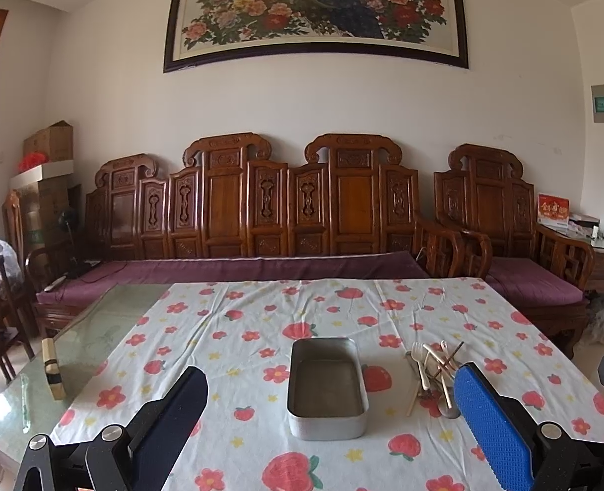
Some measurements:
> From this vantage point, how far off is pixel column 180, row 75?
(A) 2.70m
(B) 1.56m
B
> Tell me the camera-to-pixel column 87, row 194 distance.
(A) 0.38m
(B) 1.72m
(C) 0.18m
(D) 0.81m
B
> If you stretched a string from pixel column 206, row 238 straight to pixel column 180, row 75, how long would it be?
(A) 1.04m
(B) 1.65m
A
